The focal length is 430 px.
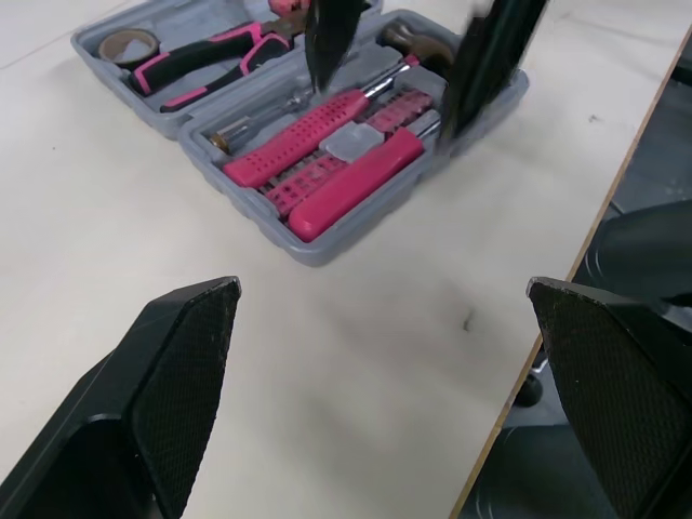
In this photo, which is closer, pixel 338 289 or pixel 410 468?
pixel 410 468

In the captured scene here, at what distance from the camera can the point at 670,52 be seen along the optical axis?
1.100ft

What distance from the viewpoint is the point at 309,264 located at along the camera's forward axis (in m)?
0.214

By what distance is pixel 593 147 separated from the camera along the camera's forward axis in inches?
10.76

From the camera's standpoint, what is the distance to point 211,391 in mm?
82

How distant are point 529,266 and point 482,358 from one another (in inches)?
2.36

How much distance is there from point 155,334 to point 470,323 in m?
0.168

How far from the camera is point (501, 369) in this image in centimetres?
19.7

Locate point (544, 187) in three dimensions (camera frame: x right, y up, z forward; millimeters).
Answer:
(118, 43, 254)

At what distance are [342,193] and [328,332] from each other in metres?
0.072

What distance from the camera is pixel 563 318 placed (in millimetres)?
89

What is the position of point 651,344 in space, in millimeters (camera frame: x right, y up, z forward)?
(48, -13, 66)

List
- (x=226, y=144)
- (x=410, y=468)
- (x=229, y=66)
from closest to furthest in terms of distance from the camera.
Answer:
(x=410, y=468) → (x=226, y=144) → (x=229, y=66)

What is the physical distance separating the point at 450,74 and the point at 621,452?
0.441 feet

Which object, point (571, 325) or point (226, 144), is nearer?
point (571, 325)

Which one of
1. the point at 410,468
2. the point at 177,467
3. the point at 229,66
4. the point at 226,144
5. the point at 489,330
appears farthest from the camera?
the point at 229,66

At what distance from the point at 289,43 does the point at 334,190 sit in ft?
0.467

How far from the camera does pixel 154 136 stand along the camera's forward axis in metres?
0.264

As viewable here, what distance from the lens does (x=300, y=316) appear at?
206mm

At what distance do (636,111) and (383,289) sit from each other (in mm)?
233

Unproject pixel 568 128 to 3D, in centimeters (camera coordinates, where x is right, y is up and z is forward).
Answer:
(14.7, 8.7, 28.1)

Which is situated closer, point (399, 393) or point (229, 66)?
point (399, 393)

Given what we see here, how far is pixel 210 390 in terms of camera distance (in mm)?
82
